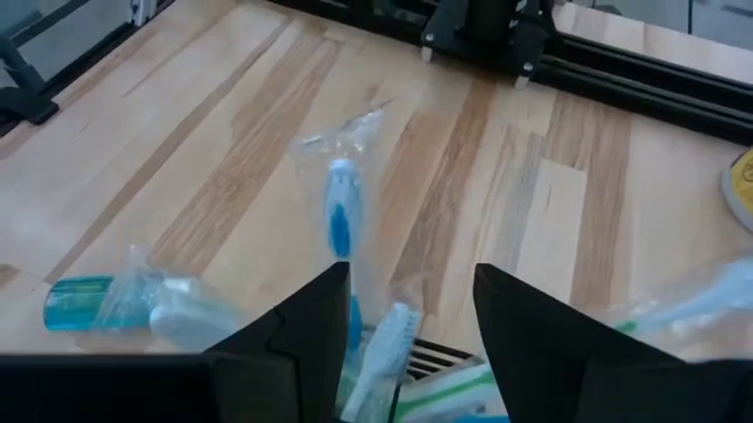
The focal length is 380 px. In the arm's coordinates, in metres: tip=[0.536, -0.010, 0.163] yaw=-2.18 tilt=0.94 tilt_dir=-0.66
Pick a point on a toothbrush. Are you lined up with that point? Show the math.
Toothbrush: at (391, 344)
Where the gripper would land if lowered straight down: (392, 331)
Error right in the picture ≈ 0.000 m
Error up in the picture ≈ -0.005 m
Picture right, in the arm's axes = (cos(yaw), sin(yaw)) = (cos(-2.18), sin(-2.18)) = (-0.572, -0.820)
Picture up, in the arm's axes = (-sin(yaw), cos(yaw)) = (0.820, -0.572)
Move = error right × picture right + error up × picture up = 0.000 × (-0.572, -0.820) + (-0.005) × (0.820, -0.572) = (-0.004, 0.003) m
New position = tip + move = (0.536, -0.010) + (-0.004, 0.003) = (0.532, -0.007) m
Length of the move = √((-0.004)² + 0.003²) = 0.005 m
Lined up (within 0.02 m)? 0.005 < 0.02, so yes
